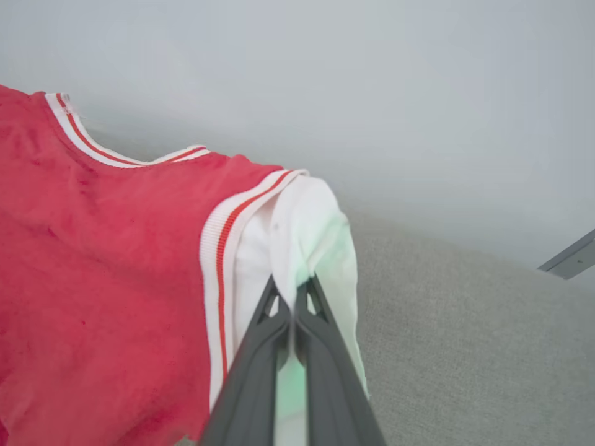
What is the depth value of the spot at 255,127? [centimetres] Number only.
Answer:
51.7
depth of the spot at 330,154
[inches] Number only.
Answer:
20.0
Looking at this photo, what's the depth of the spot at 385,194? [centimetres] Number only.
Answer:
53.5
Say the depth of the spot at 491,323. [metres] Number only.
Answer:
0.333
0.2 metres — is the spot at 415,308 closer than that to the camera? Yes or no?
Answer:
No
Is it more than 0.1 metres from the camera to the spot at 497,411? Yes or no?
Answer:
Yes
